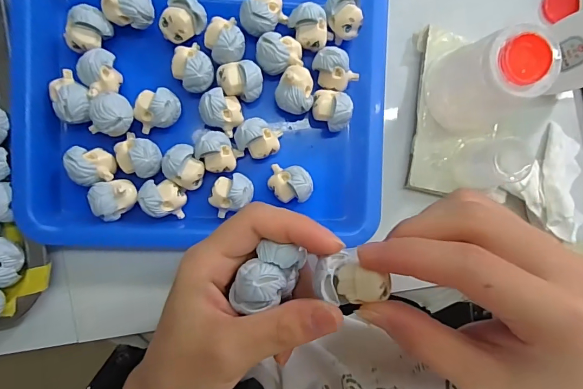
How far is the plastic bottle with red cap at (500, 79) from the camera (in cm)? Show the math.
Endpoints: (430, 116), (551, 38)
Actual span ≈ 8.6 cm
Apparent span = √((551 − 430)² + (116 − 38)²) = 144 px
Focal length ≈ 390 px
Depth = focal length × actual span ÷ apparent span = 390 × 8.6 ÷ 144 = 23.3 cm
